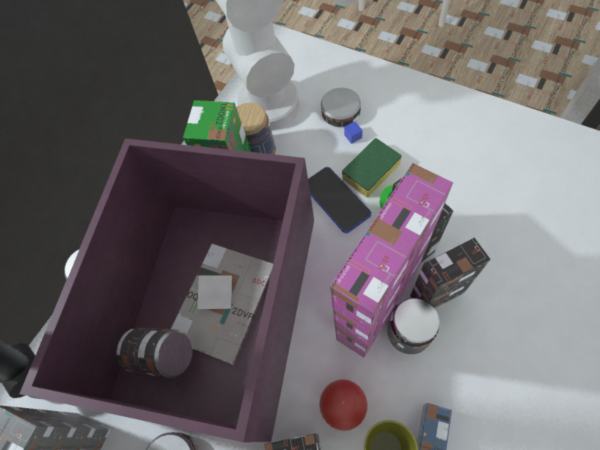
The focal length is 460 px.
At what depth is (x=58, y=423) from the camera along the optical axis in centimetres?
65.2

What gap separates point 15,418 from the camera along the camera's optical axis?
0.593m

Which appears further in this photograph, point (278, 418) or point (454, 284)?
point (278, 418)

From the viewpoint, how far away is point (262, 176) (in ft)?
2.476

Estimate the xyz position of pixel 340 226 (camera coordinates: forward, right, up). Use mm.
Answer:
(879, 77, -4)

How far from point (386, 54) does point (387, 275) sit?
68.72 inches

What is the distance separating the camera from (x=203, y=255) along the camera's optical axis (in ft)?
2.907

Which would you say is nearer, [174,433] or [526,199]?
[174,433]

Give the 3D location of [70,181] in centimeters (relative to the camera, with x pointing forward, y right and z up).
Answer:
(117.1, -58.7, 11.2)

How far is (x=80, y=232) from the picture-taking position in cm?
128.2

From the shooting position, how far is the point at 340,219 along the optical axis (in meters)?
0.885

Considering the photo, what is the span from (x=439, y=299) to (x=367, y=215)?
0.217 metres

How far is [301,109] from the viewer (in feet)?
3.340

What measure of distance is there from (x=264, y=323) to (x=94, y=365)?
323mm

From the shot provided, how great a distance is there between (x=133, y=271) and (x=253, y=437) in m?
0.370

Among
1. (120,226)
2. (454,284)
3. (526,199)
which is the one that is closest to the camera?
(454,284)

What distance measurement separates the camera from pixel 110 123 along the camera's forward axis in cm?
121.3

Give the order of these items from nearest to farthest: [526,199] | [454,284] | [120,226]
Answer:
1. [454,284]
2. [120,226]
3. [526,199]

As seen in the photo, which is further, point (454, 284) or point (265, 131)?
point (265, 131)

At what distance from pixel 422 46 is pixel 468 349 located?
1632 mm

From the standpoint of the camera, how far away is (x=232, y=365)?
792 mm

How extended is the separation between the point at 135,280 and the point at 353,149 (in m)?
0.501

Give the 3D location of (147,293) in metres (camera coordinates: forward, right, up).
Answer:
(0.864, -0.287, -0.129)
